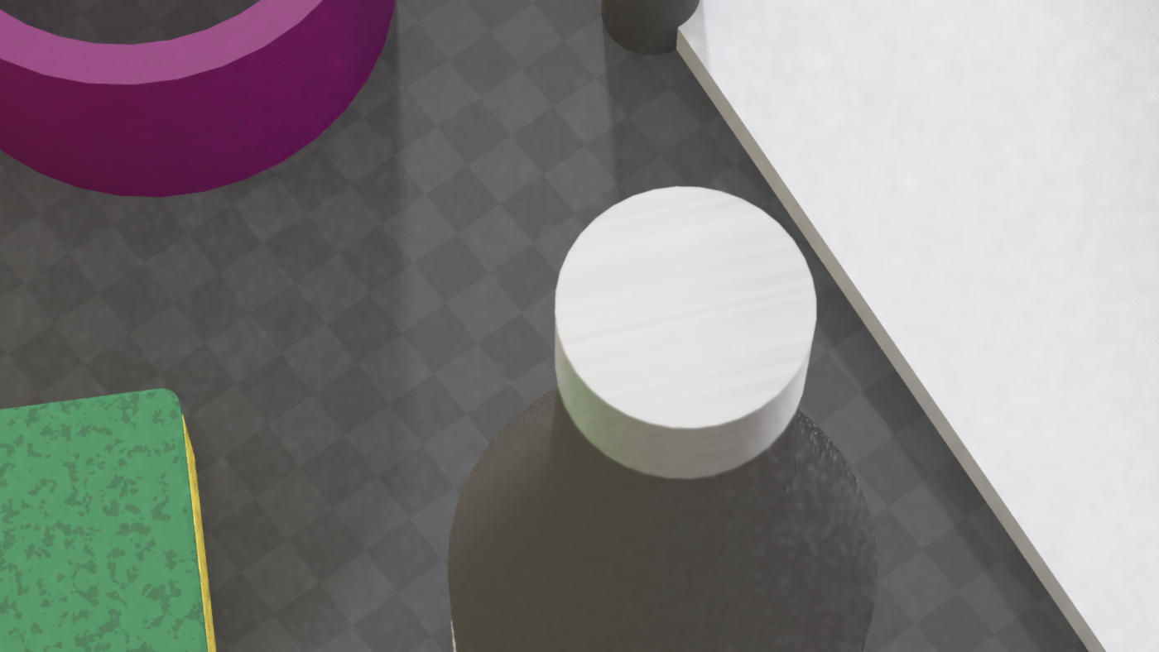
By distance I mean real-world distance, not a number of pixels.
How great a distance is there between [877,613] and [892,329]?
2.06 inches

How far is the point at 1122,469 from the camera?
0.631 meters

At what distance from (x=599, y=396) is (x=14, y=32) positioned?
9.88 inches

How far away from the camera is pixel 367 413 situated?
2.114 feet

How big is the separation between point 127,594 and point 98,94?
0.294 feet

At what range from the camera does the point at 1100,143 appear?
0.656 meters

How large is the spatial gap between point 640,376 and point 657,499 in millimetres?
27

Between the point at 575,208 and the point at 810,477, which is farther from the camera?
the point at 575,208

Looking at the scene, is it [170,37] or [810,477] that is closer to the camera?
[810,477]

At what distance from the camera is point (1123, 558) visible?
62.5cm

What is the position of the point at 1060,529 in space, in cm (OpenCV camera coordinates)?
(8.6, 3.6, 62.7)

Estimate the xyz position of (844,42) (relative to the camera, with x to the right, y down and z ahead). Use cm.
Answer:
(5.0, -5.4, 66.4)

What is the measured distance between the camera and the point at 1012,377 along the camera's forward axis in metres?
0.638

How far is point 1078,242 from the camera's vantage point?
0.648 metres

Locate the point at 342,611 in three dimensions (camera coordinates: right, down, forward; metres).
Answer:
(-0.043, 0.051, 0.630)

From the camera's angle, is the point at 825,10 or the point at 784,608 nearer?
the point at 784,608

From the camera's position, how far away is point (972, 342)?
0.641m

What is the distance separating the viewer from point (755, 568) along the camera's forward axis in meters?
0.450

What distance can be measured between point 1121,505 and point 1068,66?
88 millimetres

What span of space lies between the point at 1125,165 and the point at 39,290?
204 millimetres

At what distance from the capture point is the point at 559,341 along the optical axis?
40.3 cm
